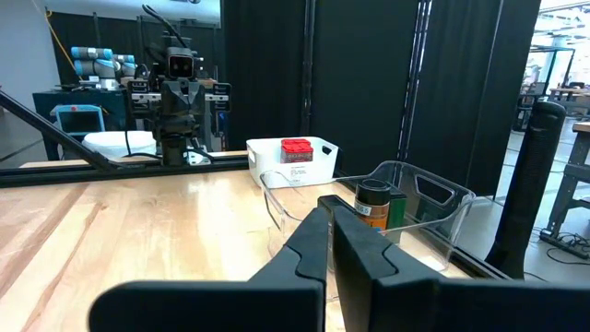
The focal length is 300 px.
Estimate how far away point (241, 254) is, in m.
0.42
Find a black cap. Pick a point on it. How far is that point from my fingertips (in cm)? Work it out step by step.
Where the fingertips would meet: at (325, 218), depth ≈ 10.9 cm
Black cap: at (373, 188), depth ≈ 38.0 cm
Ahead = object depth - fingertip depth = 38.0 - 10.9 = 27.1 cm
Right of the fingertips ≈ 8.8 cm
Down from the fingertips ≈ 0.8 cm
Straight-line distance = √(ahead² + right² + down²) = √(27.1² + 8.8² + 0.8²) = 28.5 cm
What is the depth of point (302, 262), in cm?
6.5
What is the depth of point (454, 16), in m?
1.60
